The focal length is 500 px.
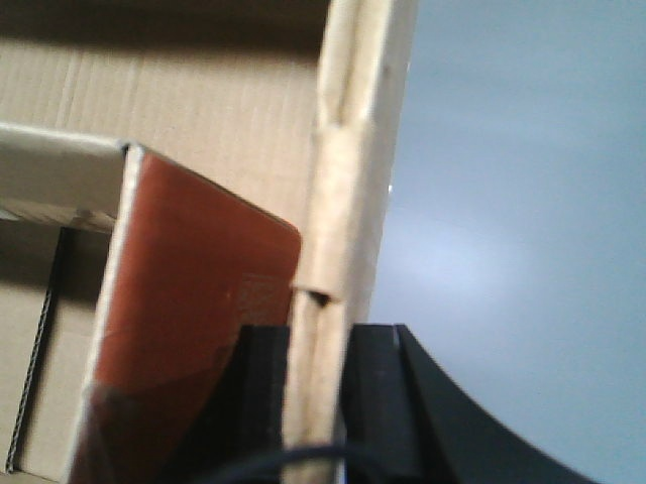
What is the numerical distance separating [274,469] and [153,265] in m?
0.055

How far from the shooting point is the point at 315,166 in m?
0.092

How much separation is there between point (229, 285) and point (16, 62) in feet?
0.793

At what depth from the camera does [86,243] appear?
0.273 metres

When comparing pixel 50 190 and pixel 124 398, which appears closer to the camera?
pixel 124 398

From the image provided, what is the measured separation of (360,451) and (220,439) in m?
0.024

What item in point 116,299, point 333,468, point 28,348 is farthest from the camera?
point 28,348

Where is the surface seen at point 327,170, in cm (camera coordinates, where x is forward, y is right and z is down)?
(9.1, 0.1, -1.0)

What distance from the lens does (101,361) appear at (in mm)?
103

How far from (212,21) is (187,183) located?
0.201m

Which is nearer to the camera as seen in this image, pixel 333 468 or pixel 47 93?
pixel 333 468

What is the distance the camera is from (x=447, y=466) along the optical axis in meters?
0.063

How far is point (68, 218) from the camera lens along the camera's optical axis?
186 millimetres

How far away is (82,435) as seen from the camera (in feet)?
0.335

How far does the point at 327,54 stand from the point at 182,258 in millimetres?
58

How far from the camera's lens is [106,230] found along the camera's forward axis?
0.214 metres

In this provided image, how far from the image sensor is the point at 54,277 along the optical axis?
27.2 centimetres

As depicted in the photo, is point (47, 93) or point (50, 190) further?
point (47, 93)

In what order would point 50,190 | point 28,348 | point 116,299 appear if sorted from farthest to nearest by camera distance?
point 28,348 → point 50,190 → point 116,299

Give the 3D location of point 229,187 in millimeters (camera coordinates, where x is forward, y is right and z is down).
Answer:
(262, -49, -20)

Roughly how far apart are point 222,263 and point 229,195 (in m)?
0.019

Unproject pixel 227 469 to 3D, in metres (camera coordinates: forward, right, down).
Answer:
(0.072, -0.014, 0.035)

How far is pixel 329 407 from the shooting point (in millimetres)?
89
